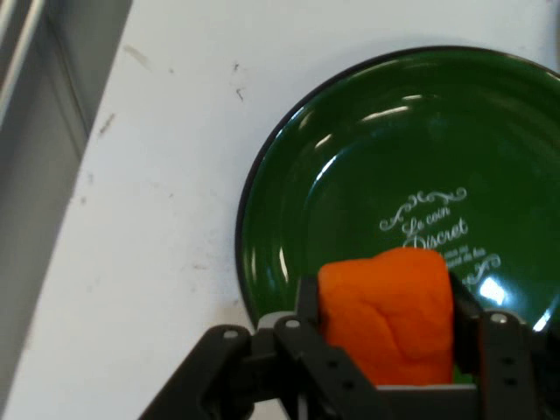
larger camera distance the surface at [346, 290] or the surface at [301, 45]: the surface at [301, 45]
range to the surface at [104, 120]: 14.8 in
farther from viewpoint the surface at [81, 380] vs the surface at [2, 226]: the surface at [2, 226]
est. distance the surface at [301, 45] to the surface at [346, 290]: 9.4 in
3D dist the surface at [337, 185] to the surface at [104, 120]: 6.8 in
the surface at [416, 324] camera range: 6.1 in
